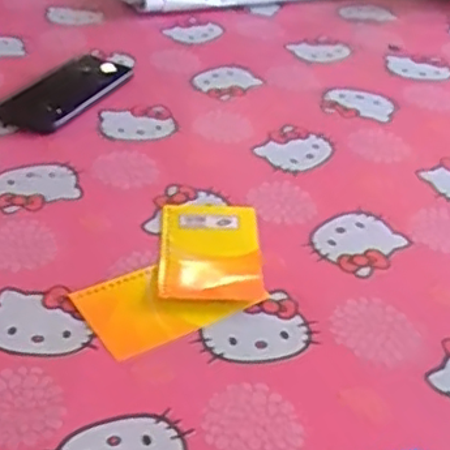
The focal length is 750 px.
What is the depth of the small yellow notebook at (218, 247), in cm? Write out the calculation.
Edges: (159, 253), (261, 253)
Physical size ≈ 8.3 cm
Size in pixels = 261 − 159 = 102 px
Distance = focal length × physical size ÷ size in pixels = 750 × 8.3 ÷ 102 = 61.0 cm
